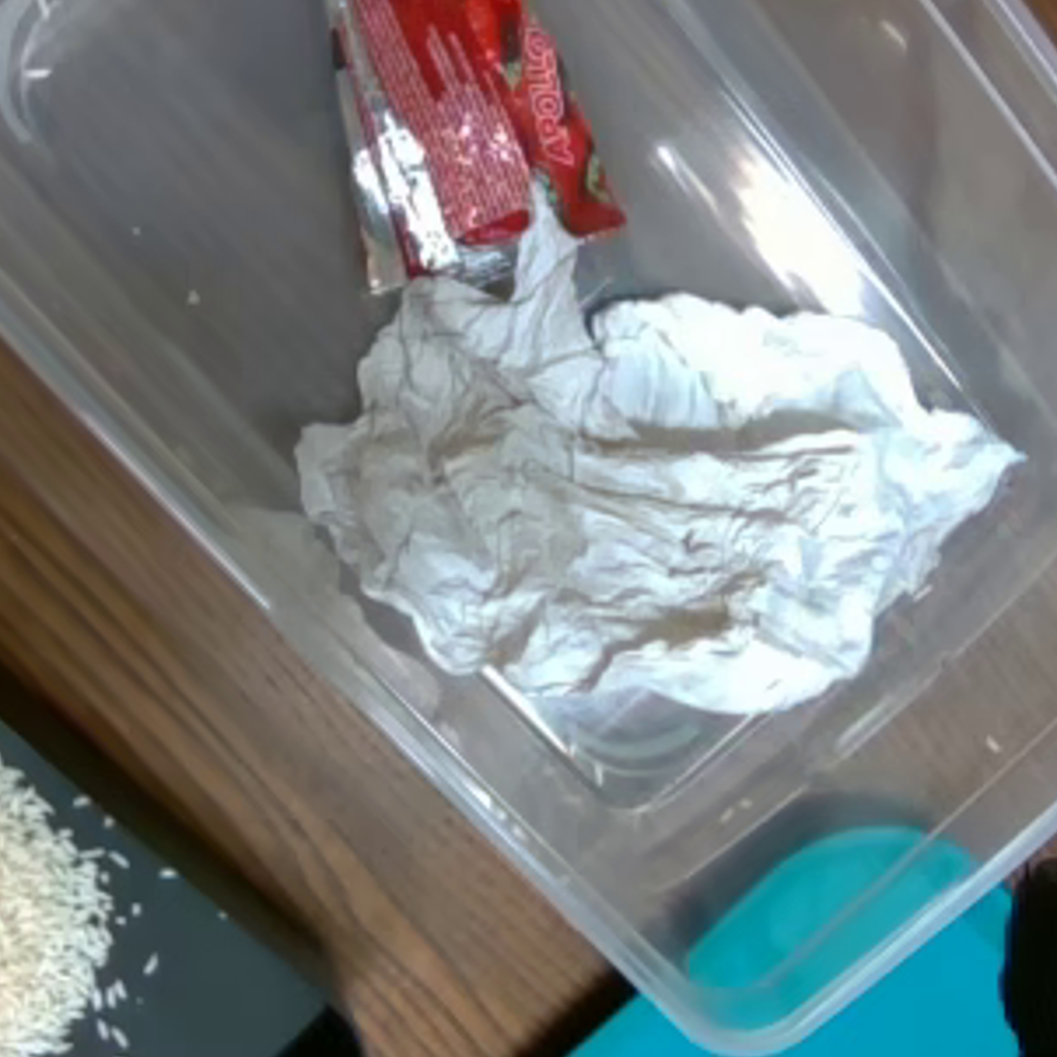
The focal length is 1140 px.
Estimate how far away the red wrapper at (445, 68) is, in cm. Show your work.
Actual size ≈ 5.2 cm
Opposite edges: (344, 87), (554, 49)
Size in the image = √((554 − 344)² + (87 − 49)²) = 213 px
Distance = focal length × actual size / size in the image = 1140 × 5.2 / 213 = 27.8 cm
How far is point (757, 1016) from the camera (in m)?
0.24
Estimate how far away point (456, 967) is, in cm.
34.3
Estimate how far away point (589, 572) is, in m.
0.29
